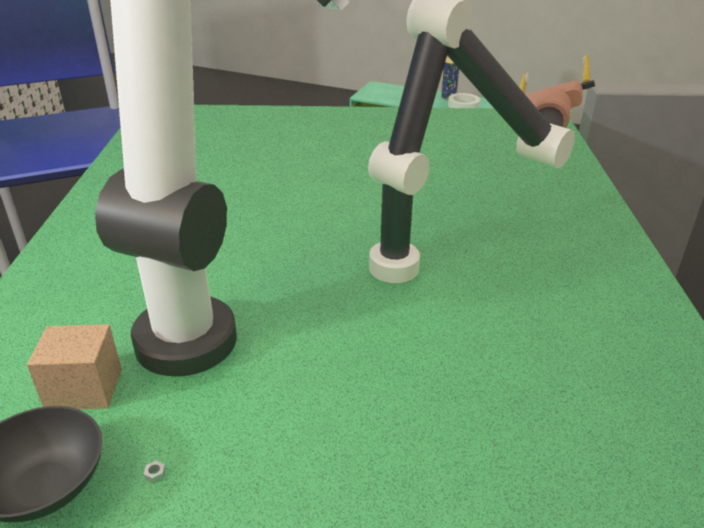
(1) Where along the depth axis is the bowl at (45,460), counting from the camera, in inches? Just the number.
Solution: 27.5
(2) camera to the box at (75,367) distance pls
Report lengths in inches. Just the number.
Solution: 28.6
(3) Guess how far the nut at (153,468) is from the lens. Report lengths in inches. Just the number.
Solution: 27.2
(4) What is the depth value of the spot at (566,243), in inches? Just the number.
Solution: 42.0
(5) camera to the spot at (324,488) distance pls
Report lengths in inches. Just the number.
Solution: 26.7
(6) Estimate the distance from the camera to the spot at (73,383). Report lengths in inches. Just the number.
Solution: 29.2
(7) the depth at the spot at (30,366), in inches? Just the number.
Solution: 28.5
